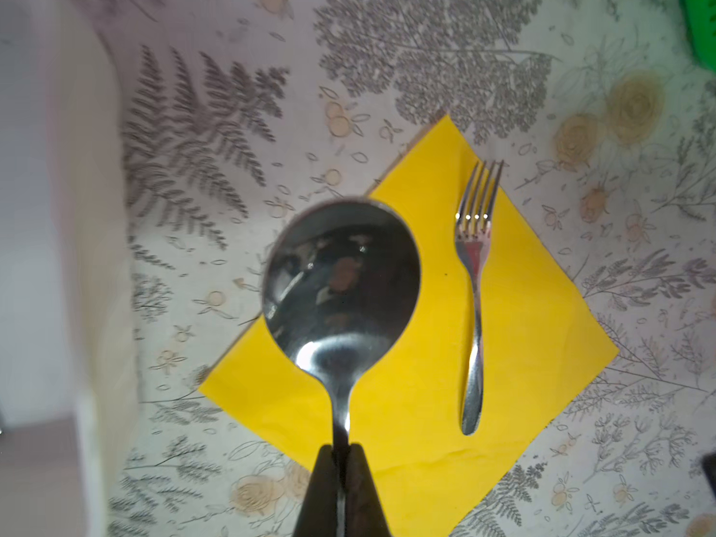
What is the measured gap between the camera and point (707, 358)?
0.261 metres

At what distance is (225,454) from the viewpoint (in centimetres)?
19.2

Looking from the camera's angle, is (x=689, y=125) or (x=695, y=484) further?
(x=695, y=484)

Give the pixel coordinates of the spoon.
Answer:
(341, 281)

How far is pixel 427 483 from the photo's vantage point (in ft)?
0.747

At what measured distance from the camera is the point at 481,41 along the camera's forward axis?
0.585ft

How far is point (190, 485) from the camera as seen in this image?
19.2 cm

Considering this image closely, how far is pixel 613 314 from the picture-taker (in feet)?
0.767

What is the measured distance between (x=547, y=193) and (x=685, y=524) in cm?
32.1

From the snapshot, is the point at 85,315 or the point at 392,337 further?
the point at 85,315

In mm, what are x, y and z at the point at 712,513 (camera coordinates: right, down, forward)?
(315, 203, 301)

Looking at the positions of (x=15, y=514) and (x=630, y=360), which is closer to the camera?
(x=15, y=514)

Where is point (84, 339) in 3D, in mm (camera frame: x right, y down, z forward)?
(-91, 22, 103)

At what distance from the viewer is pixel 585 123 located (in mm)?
201

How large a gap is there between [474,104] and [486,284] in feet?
0.321

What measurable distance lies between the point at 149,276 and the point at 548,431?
0.928 ft

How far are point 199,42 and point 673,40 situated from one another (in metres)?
0.264

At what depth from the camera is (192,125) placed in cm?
15.6
